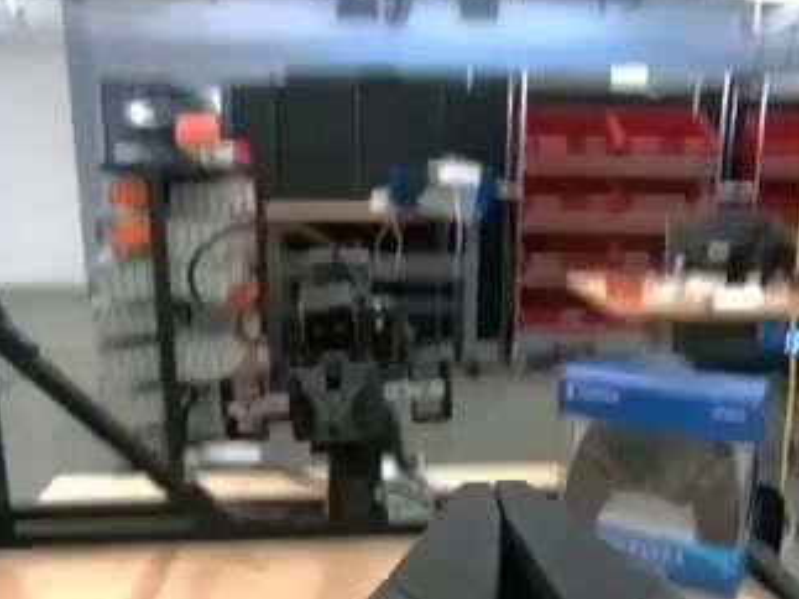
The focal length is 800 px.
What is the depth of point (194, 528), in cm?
77.5
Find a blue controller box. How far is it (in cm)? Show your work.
Location: (669, 419)
Opposite edges: (572, 460), (753, 485)
Size in pixels = √((753 − 572)² + (485 − 460)²) = 183 px
Actual size ≈ 15.2 cm
Depth = focal length × actual size ÷ size in pixels = 800 × 15.2 ÷ 183 = 66.4 cm
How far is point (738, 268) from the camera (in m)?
2.651
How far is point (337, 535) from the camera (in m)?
0.783
